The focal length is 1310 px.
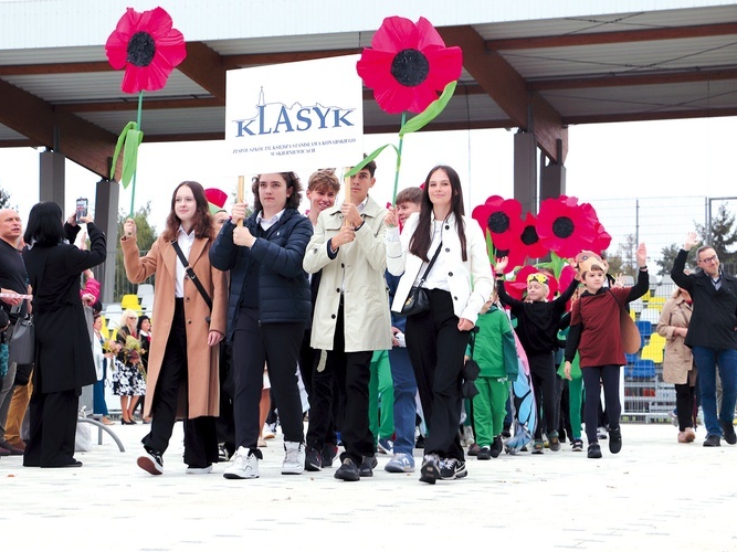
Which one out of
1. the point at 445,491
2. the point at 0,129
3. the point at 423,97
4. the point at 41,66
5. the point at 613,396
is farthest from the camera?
the point at 0,129

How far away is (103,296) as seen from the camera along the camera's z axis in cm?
2936

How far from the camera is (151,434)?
7568 millimetres

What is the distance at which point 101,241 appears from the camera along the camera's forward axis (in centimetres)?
854

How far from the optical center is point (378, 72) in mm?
7828

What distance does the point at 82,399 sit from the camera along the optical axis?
11666 millimetres

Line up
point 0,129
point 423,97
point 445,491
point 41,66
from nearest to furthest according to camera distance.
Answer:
point 445,491
point 423,97
point 41,66
point 0,129

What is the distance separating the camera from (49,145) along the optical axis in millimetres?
28267

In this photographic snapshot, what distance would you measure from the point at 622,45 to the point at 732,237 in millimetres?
3998

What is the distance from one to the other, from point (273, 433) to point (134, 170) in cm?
540

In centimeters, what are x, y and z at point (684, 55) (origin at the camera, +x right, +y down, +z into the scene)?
(560, -390, 2314)

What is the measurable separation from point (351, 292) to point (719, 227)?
1822 cm

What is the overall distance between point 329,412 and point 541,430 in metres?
3.67

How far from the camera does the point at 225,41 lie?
22339 millimetres

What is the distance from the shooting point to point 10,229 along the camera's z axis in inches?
372

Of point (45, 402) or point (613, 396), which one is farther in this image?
point (613, 396)

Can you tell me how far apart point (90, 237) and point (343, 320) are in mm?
2019

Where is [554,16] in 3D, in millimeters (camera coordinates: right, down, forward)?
(2745, -3848, 19318)

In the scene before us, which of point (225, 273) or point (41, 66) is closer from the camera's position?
point (225, 273)

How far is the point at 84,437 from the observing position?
10.5 metres

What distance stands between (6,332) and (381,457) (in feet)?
9.70

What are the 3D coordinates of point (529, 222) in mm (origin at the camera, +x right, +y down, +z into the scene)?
(1510, -502, 12230)

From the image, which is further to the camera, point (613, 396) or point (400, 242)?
point (613, 396)
